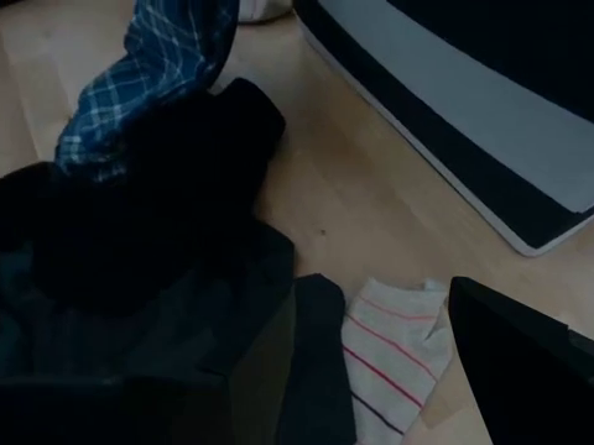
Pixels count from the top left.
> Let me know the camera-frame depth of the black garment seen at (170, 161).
0.30 meters.
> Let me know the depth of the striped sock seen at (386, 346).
0.27 meters.
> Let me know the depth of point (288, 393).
0.24 meters.
